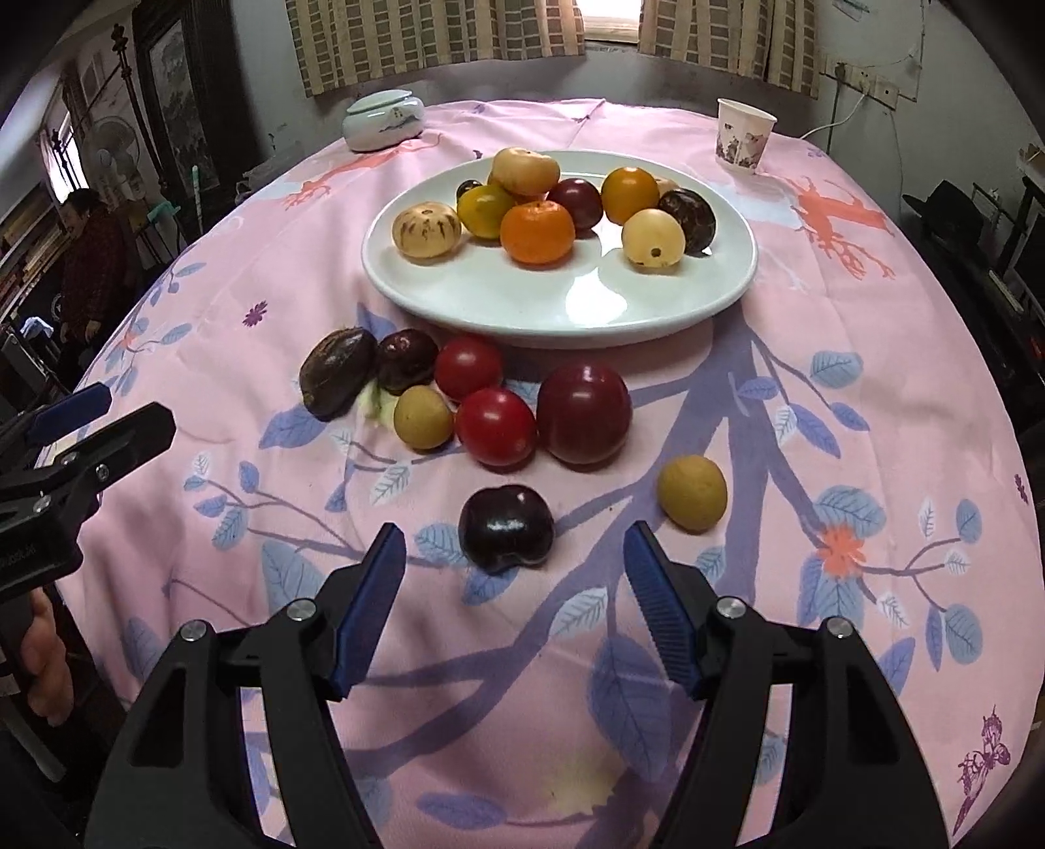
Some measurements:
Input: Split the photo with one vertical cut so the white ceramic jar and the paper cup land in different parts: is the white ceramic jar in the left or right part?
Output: left
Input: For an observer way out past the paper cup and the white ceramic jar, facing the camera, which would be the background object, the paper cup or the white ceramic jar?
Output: the paper cup
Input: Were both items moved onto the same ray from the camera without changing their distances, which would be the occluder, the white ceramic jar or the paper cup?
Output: the paper cup
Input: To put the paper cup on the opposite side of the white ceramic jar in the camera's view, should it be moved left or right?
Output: left
